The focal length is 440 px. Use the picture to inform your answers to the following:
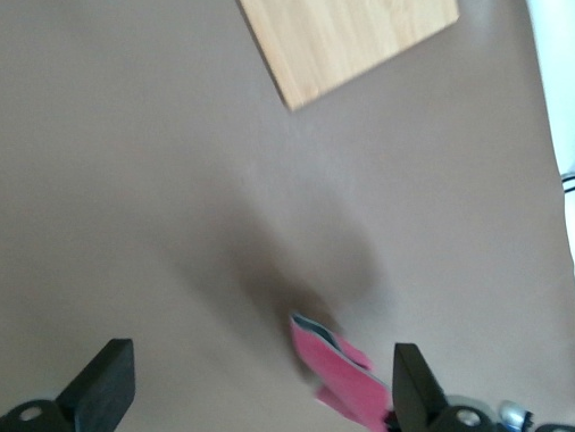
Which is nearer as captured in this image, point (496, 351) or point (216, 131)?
point (216, 131)

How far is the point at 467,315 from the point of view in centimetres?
77.6

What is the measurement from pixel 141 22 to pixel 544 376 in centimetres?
101.8

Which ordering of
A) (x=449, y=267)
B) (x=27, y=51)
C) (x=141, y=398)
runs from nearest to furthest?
(x=27, y=51) → (x=141, y=398) → (x=449, y=267)

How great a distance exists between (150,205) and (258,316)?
22.8 cm

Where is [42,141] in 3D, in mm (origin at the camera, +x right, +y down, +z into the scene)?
(-253, -77, 452)

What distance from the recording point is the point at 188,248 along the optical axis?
554 mm

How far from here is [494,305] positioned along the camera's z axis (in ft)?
2.586

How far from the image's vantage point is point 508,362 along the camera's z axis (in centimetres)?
87.7

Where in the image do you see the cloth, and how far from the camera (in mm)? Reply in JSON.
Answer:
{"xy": [339, 372], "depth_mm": 571}

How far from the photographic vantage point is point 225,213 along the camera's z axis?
549mm

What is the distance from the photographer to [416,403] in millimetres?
123

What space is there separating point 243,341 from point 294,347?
85 millimetres

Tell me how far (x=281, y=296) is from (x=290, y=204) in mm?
142

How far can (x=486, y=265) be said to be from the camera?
73.8 centimetres

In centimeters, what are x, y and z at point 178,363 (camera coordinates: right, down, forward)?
(-15.2, 20.5, 62.2)

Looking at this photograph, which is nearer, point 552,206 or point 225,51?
point 225,51

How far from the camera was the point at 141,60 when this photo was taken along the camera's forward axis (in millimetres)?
447
